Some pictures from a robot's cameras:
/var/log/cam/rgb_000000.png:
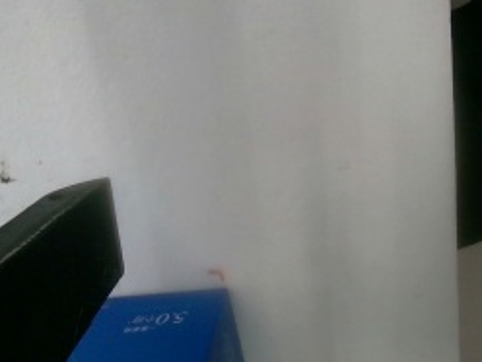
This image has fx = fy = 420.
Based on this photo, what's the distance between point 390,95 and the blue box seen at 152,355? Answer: 181 millimeters
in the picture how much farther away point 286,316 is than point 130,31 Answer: 44 millimeters
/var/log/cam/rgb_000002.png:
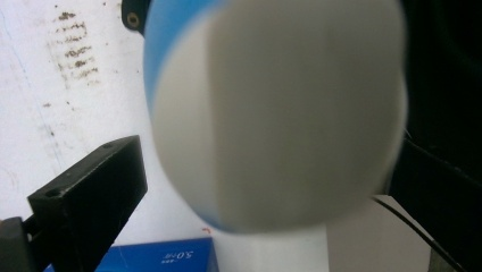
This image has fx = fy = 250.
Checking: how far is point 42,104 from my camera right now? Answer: 265 millimeters
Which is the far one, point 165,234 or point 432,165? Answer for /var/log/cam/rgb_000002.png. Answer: point 165,234
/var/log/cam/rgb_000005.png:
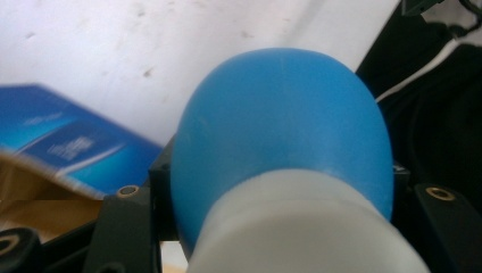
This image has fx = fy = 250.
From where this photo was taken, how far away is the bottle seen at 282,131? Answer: 77 millimeters
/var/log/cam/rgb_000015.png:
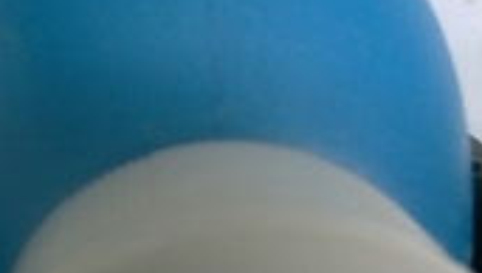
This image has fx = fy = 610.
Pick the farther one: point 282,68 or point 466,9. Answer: point 466,9
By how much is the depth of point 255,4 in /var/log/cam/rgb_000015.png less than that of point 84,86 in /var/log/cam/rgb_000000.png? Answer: 158 millimeters
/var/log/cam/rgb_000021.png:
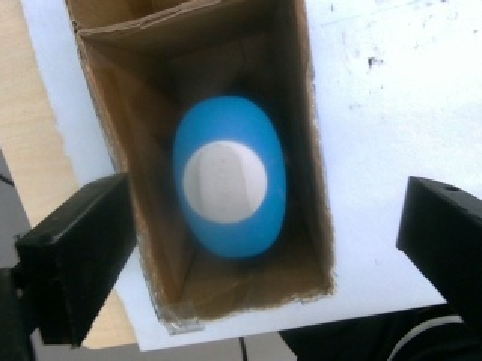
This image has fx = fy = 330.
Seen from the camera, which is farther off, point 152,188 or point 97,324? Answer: point 97,324
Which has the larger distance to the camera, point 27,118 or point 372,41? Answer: point 27,118
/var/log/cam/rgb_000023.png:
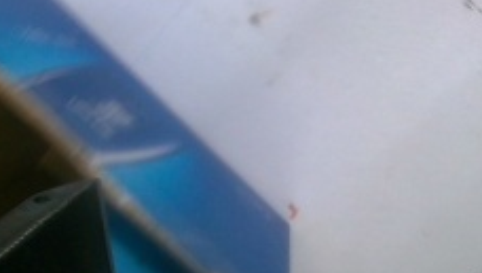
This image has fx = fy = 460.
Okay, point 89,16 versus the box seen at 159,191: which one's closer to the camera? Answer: the box seen at 159,191
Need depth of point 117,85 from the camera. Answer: 271 millimeters
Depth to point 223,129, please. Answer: 330 millimeters
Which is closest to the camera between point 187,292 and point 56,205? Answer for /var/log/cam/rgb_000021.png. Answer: point 187,292
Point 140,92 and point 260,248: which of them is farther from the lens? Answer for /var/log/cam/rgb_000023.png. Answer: point 140,92
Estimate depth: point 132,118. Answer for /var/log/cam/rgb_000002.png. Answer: 269 millimeters
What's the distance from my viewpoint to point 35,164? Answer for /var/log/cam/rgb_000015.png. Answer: 75 millimeters
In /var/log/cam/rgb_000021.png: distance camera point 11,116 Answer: 337 millimeters
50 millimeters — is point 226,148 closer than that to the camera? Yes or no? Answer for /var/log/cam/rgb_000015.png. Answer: no
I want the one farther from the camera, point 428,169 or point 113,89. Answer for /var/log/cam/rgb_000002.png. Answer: point 113,89
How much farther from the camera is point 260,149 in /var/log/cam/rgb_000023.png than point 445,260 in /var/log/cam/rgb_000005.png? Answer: 270 millimeters
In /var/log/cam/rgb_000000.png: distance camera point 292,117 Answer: 229 millimeters
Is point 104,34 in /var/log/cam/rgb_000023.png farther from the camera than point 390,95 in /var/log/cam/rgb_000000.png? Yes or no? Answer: yes
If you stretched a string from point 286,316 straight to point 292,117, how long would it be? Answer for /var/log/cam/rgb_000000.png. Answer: 128 millimeters
